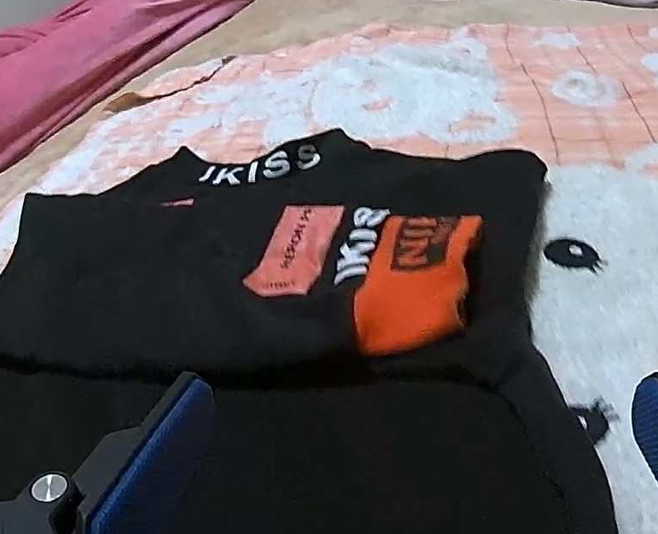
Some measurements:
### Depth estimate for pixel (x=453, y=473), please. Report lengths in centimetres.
Somewhere near 18.2 centimetres.

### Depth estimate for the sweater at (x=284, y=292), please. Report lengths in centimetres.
Somewhere near 27.9 centimetres.

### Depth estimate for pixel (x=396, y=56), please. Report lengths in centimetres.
Somewhere near 55.1 centimetres.

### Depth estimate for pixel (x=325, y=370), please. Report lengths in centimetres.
Somewhere near 23.4 centimetres.

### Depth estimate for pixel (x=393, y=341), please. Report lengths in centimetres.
Somewhere near 22.7 centimetres.

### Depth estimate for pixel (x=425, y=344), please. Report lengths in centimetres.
Somewhere near 22.5 centimetres.

